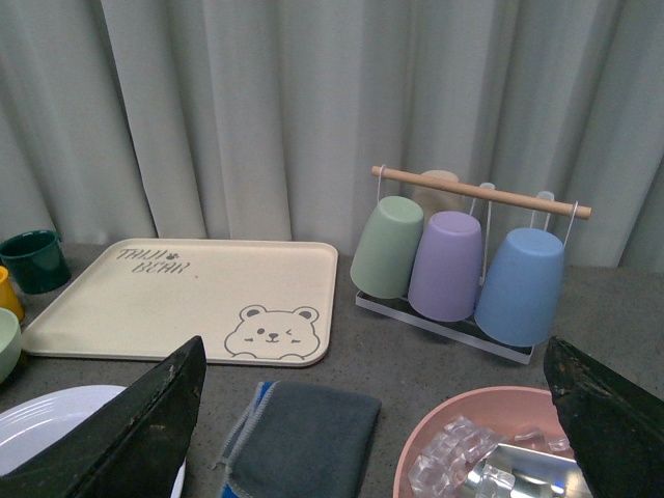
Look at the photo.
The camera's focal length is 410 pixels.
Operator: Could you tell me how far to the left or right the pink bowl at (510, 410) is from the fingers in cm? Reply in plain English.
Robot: 13.5 centimetres to the right.
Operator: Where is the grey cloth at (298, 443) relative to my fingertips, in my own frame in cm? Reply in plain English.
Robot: 4.0 centimetres to the left, 27.0 centimetres down and 16.4 centimetres forward to reach the grey cloth.
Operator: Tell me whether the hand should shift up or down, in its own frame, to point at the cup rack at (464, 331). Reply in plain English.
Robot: In the gripper's own frame, the vertical direction toward the cup rack at (464, 331) is down.
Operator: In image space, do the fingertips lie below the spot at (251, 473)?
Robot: No.
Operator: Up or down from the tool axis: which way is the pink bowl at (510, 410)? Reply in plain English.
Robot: For pointing at the pink bowl at (510, 410), the required vertical shift in the end effector's frame is down.
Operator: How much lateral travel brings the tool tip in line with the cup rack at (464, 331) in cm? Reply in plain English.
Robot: Roughly 15.3 centimetres to the right for the cup rack at (464, 331).
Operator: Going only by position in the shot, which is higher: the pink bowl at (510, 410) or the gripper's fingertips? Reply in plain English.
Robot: The gripper's fingertips are higher in the shot.
